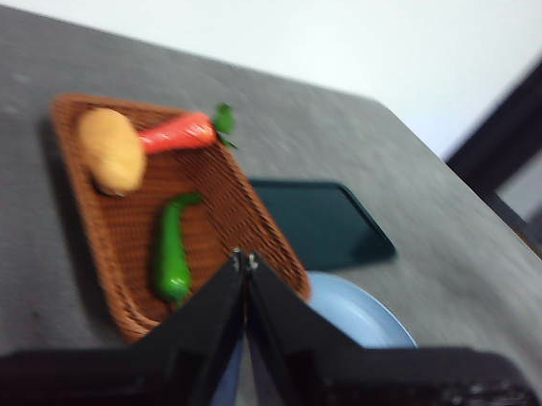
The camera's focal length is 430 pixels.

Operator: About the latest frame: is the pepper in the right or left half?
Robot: left
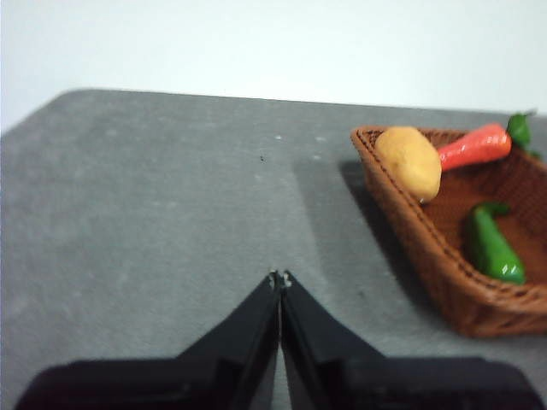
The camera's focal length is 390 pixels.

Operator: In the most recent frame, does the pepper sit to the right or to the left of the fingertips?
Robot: right
